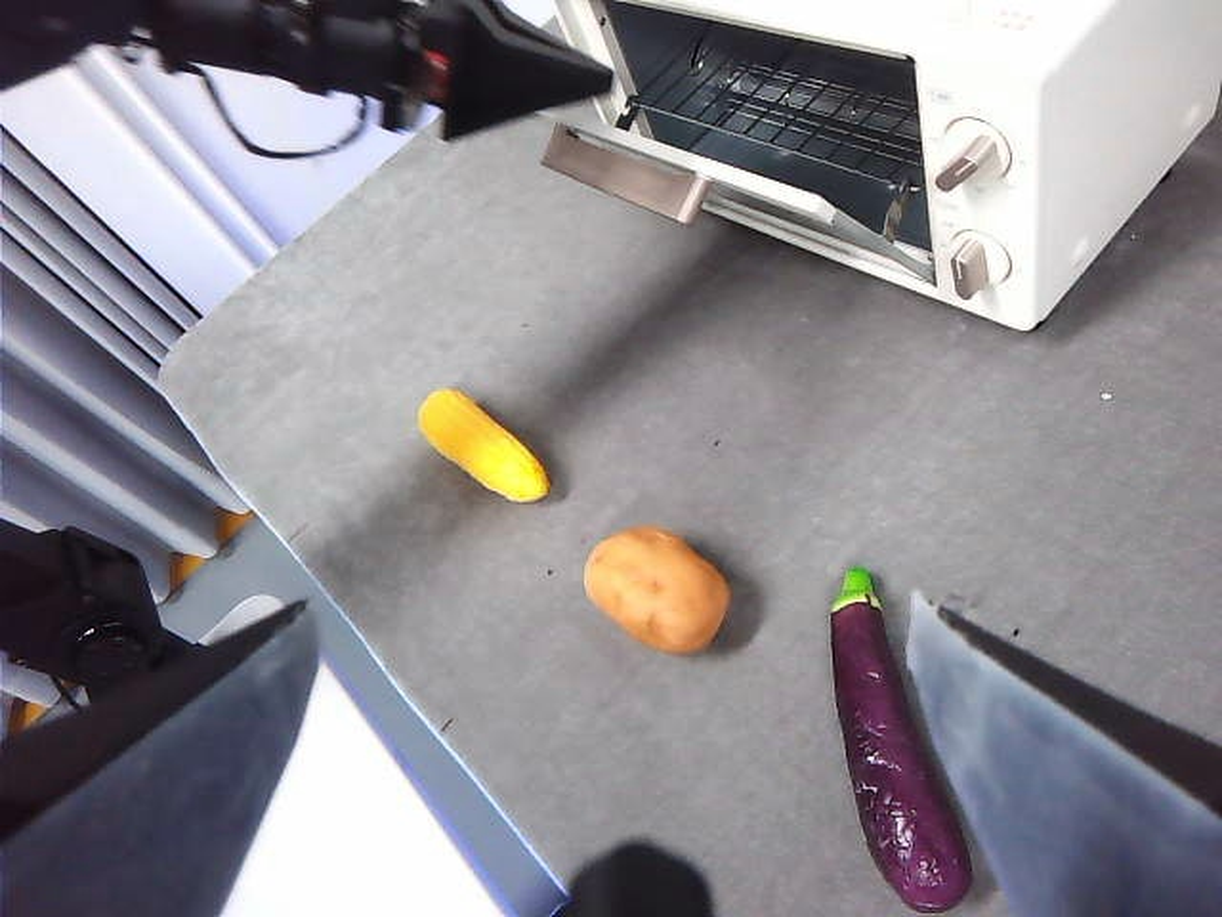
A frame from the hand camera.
- Using a camera-centered coordinate system with x right, y down, z forward, where is the yellow vegetable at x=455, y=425, in cm?
= (-12.2, -2.2, 61.4)
- I need the 3D location of the eggplant in the camera's coordinate frame (x right, y down, z forward). What is it in cm?
= (12.6, 16.9, 38.0)
- Please provide the camera-relative position of the tan potato as an (x, y, z) triple in cm, using the convention x right, y down, z forward.
= (1.6, 7.2, 46.9)
